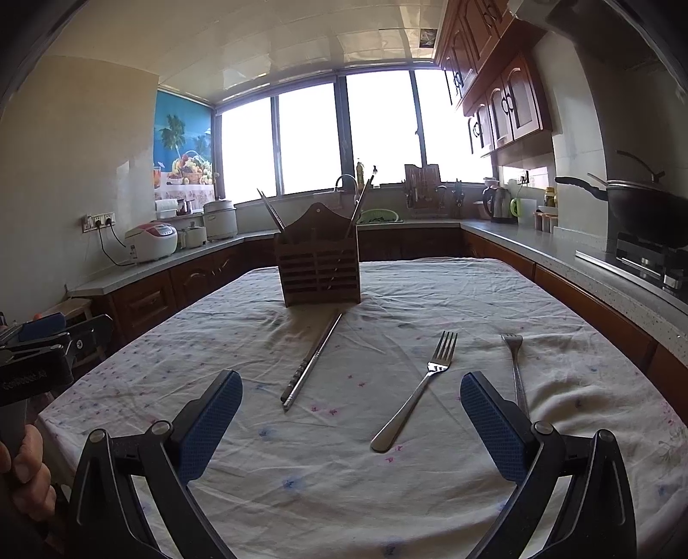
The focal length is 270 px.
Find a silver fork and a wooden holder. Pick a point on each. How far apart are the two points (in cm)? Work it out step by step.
Silver fork: at (440, 360), depth ≈ 27.5 cm
Wooden holder: at (318, 265), depth ≈ 46.0 cm
Difference across the image ≈ 19.8 cm
Depth difference = 46.0 - 27.5 = 18.5 cm
Distance = sqrt(difference across the image^2 + depth difference^2) = sqrt(19.8^2 + 18.5^2) = 27.1 cm
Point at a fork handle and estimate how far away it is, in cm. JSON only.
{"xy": [383, 441], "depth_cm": 18.1}
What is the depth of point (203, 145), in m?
2.005
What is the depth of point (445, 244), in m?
1.479
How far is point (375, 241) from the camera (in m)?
1.561
